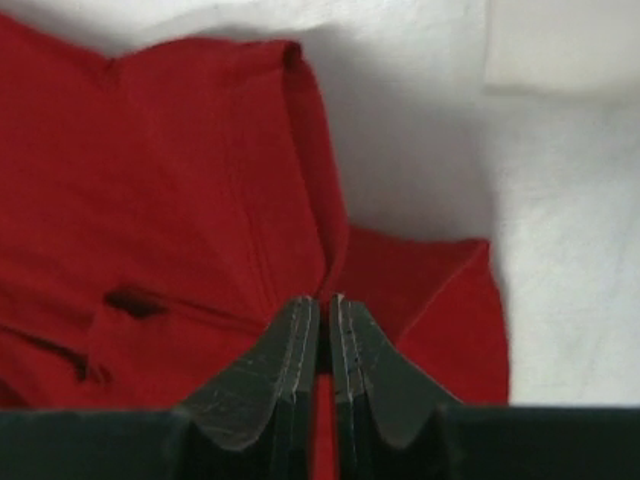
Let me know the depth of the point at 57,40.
~31.5 centimeters.

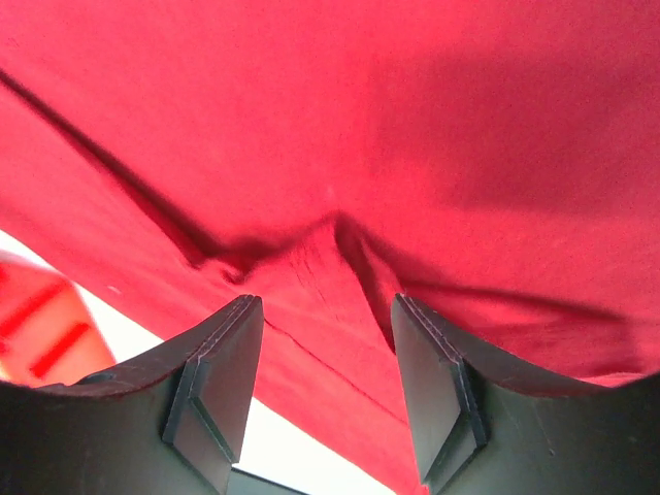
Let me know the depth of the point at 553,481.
~5.2 centimeters.

